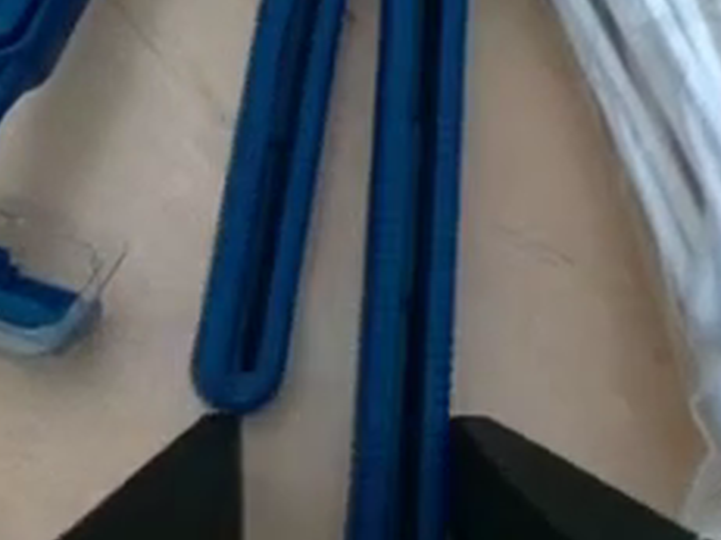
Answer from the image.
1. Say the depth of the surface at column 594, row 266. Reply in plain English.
Seen from the camera, the surface at column 594, row 266 lies at a depth of 118 mm.
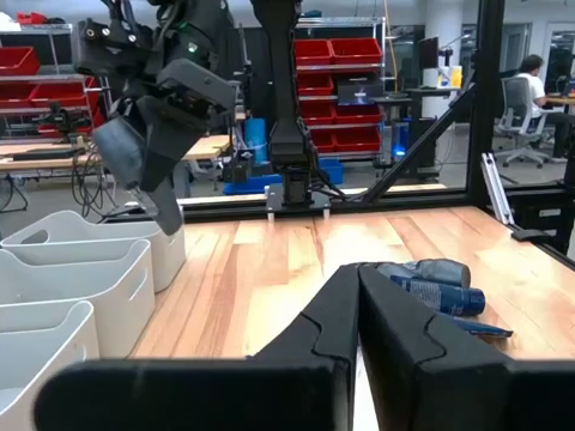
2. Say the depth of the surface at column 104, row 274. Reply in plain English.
Seen from the camera, the surface at column 104, row 274 lies at a depth of 480 mm.
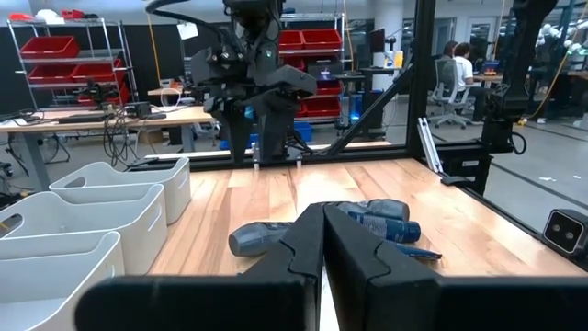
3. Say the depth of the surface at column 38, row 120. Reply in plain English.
Seen from the camera, the surface at column 38, row 120 lies at a depth of 2026 mm.
